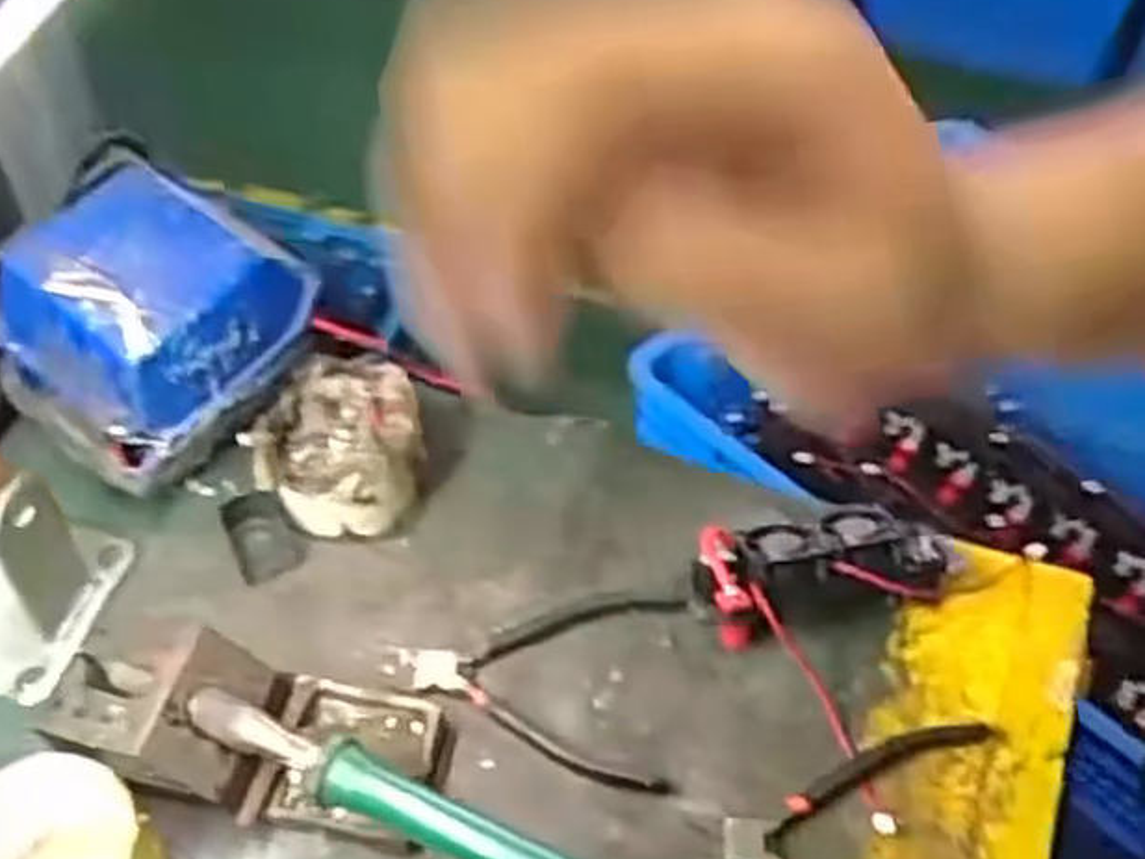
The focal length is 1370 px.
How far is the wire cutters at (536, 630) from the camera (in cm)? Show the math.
Edges: (382, 657), (674, 790)
True size ~ 16.1 cm
Size in pixels = sqrt((674 - 382)**2 + (790 - 657)**2) = 321 px
Depth = focal length * true size / size in pixels = 1370 * 16.1 / 321 = 68.7 cm
